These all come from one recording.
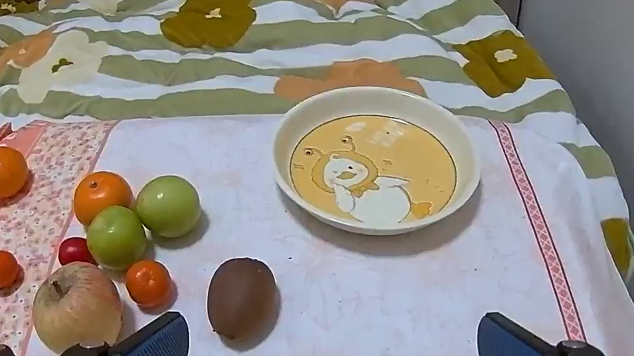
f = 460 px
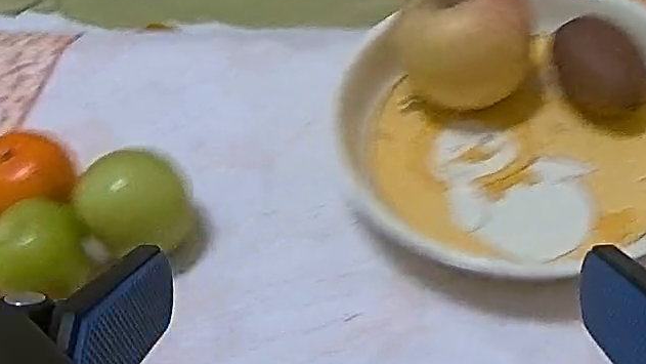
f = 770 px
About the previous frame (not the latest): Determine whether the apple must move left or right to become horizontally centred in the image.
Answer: right
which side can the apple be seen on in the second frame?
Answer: left
